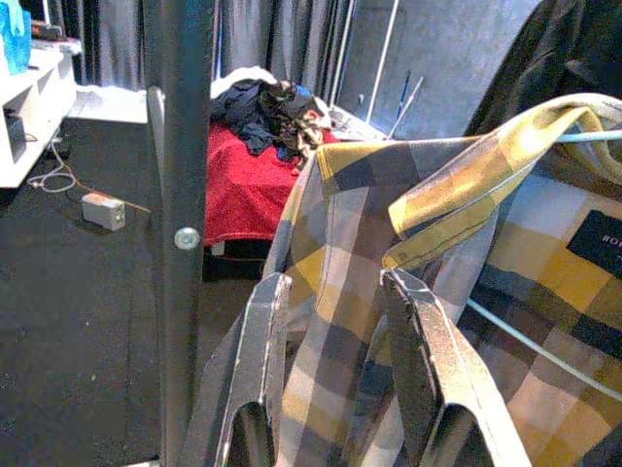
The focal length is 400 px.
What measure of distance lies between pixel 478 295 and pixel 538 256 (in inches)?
2.06

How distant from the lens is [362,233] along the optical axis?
33.0 cm

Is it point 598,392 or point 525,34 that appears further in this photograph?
point 525,34

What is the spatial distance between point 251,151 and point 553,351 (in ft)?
4.014

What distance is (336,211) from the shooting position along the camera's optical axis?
1.118 ft

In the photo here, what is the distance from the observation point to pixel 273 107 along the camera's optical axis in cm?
149.0

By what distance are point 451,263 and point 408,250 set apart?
0.102ft

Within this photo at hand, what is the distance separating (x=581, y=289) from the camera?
284mm

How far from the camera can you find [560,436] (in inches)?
12.01

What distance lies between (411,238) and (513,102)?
29.0cm

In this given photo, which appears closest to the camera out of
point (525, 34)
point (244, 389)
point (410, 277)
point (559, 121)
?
point (244, 389)

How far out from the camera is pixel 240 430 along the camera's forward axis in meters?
0.068

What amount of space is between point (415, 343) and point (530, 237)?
0.243 metres

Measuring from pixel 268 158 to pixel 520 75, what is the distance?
1.037 metres

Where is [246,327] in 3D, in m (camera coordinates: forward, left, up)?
(0.085, 0.015, -0.019)

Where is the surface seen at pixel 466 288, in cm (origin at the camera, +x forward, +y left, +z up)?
(28.1, -10.4, -3.7)

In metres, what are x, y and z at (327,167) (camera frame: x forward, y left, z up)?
(0.338, -0.008, 0.058)

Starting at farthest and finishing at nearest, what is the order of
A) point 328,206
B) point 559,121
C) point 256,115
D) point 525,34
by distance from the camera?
point 256,115 → point 525,34 → point 328,206 → point 559,121

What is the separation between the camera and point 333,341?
35.8 centimetres

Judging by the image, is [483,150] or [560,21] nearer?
[483,150]

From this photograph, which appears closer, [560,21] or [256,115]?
[560,21]

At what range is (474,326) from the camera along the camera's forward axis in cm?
31.9

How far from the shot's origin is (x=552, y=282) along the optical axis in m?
0.291
